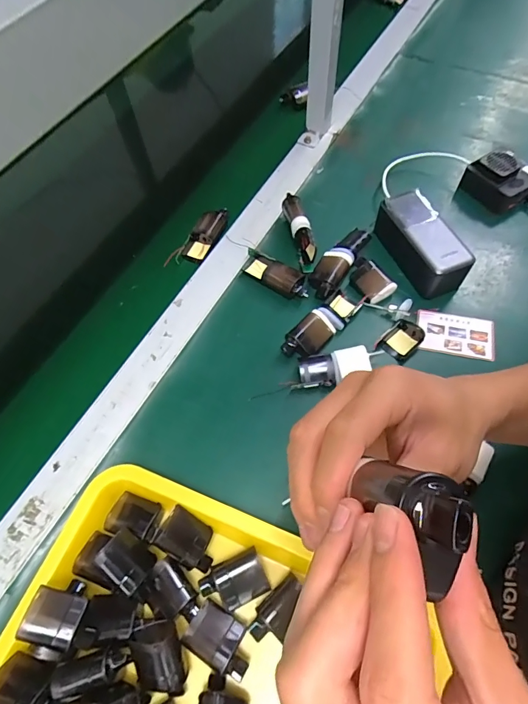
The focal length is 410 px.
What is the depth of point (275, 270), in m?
0.490
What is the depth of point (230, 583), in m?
0.336
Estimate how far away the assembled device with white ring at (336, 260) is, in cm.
50.6
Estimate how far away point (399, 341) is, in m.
0.443
